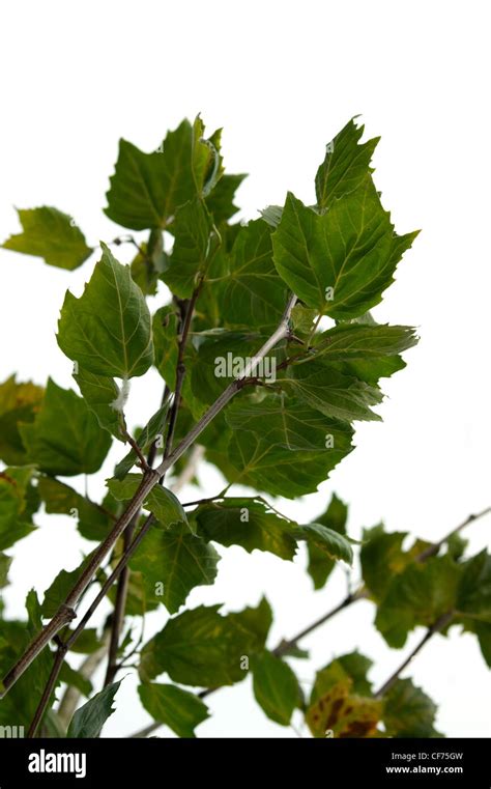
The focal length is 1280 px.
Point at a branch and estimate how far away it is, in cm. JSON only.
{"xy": [415, 651], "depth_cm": 143.1}
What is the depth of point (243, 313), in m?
1.18
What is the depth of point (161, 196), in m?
1.32
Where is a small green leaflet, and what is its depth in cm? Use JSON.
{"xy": [339, 252], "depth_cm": 95.0}
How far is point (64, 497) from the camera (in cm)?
127.9
